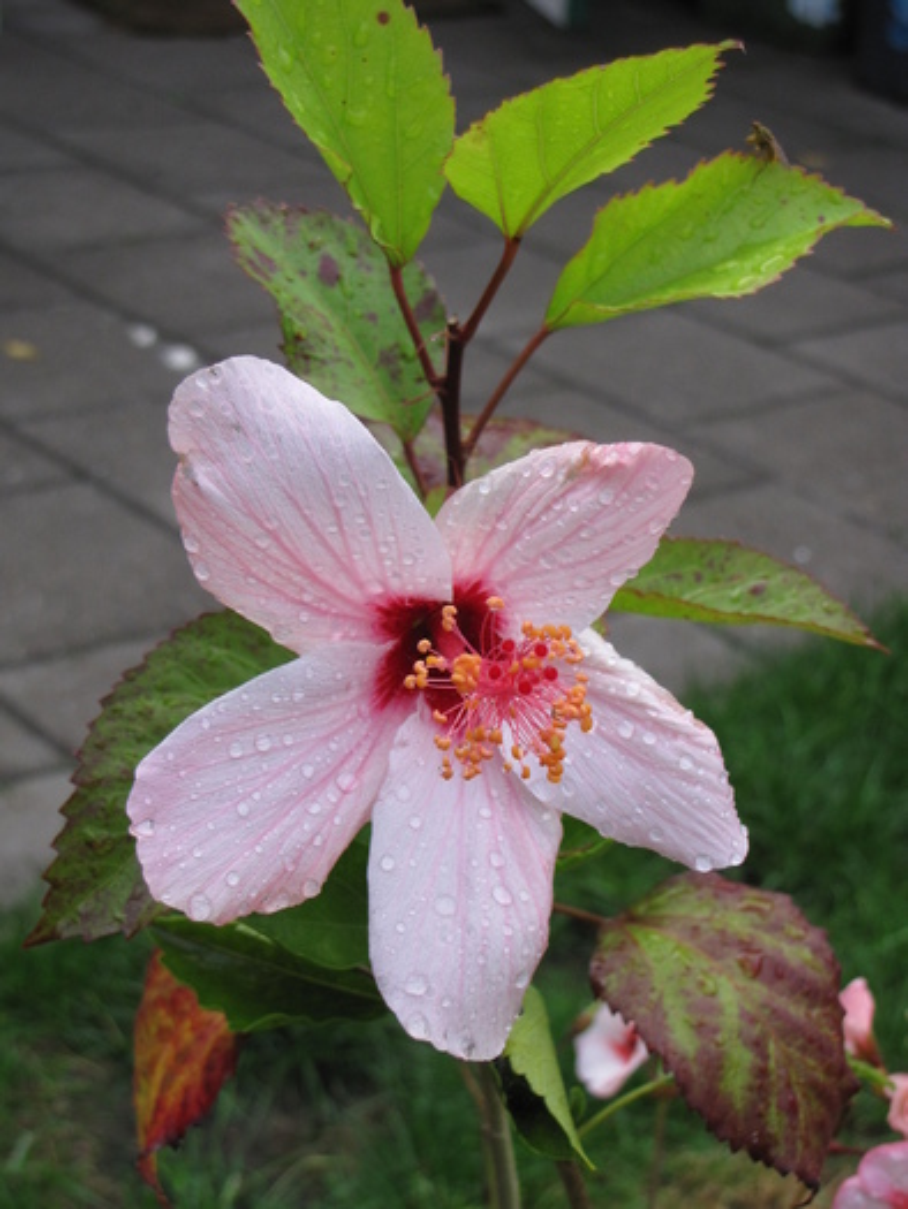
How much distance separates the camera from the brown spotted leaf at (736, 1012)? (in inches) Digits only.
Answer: 19.2
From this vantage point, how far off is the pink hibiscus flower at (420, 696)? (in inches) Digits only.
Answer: 17.6
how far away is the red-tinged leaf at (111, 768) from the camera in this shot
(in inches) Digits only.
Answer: 17.9
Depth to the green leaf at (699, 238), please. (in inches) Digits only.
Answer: 18.5
